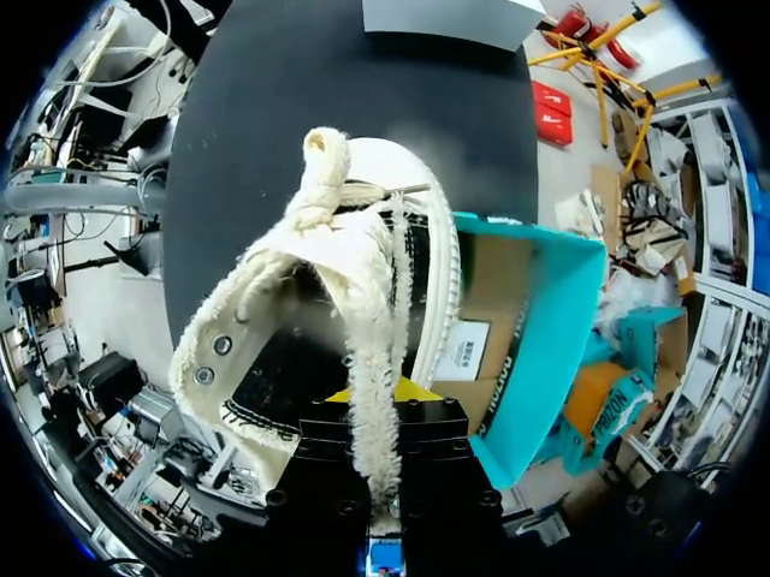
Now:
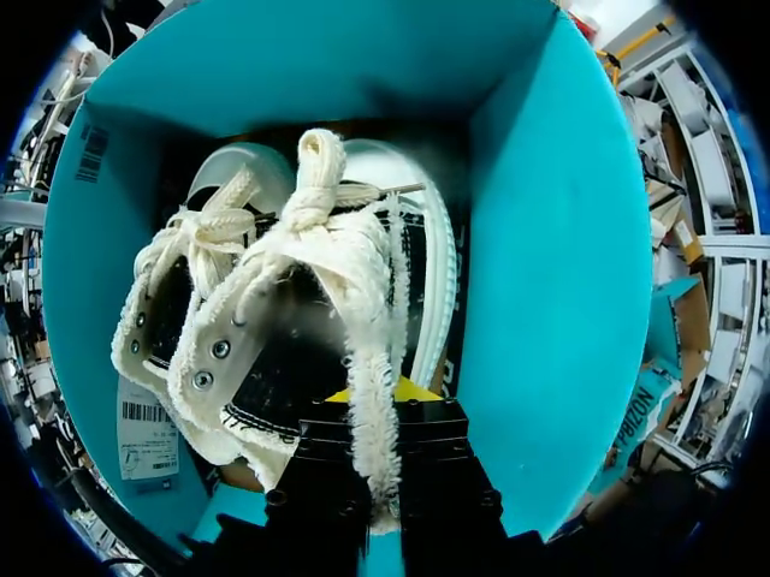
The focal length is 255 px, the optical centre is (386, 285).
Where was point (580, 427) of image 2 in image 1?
[559, 387]
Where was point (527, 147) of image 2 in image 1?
[564, 292]
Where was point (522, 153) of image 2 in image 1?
[562, 293]
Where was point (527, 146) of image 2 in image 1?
[564, 292]
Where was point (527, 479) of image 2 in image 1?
[541, 407]
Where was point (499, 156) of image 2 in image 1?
[553, 285]
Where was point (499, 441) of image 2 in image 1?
[531, 393]
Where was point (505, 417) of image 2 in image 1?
[534, 384]
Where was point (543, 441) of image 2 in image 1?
[547, 392]
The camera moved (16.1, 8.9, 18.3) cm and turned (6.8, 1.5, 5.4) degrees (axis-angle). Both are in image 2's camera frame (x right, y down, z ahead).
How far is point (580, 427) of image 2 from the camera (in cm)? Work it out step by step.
In image 1: (559, 387)
Lens distortion: too large to triangulate
Depth ≈ 6.4 cm
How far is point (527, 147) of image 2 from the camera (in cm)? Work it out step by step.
In image 1: (564, 292)
Lens distortion: too large to triangulate
Depth ≈ 9.8 cm
